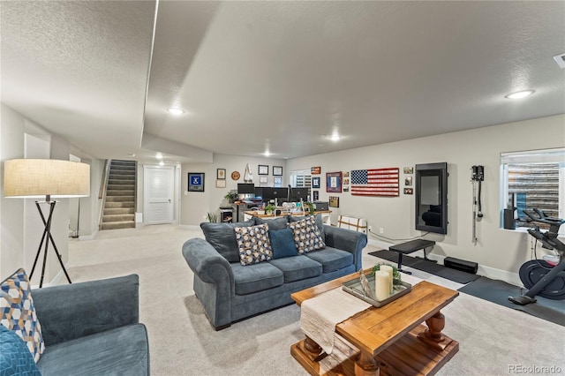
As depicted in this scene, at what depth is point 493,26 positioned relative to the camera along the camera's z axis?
140 cm

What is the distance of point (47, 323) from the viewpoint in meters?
1.36

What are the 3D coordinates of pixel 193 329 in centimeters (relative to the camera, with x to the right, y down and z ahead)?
(-85, 135, 222)

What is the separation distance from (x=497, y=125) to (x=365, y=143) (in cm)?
215

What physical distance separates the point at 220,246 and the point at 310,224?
1303mm

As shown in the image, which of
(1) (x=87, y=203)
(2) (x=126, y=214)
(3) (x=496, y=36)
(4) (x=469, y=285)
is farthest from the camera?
(2) (x=126, y=214)

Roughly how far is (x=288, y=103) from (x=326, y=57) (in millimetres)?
1023

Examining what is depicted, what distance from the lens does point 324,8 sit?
125cm

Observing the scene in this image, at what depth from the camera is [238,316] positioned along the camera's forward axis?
2.30m

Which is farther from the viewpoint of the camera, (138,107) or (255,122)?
(255,122)

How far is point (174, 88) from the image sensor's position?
7.68ft

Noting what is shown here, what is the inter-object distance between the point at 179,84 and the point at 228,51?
2.65 feet

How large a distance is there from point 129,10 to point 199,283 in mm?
2473

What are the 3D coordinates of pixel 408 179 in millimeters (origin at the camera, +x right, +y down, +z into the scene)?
(2555, -170, 4727)

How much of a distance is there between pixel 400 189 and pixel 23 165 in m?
5.42

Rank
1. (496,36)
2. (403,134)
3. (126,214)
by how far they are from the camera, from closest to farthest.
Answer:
(496,36) < (403,134) < (126,214)

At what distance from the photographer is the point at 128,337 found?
1.38 meters

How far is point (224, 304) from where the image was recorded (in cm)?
219

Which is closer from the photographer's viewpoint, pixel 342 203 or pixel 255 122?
pixel 255 122

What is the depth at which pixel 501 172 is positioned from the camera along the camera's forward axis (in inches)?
141

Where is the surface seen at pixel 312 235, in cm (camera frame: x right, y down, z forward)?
(43, 67, 331)

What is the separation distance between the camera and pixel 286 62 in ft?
5.97

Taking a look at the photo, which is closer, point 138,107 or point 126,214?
point 138,107
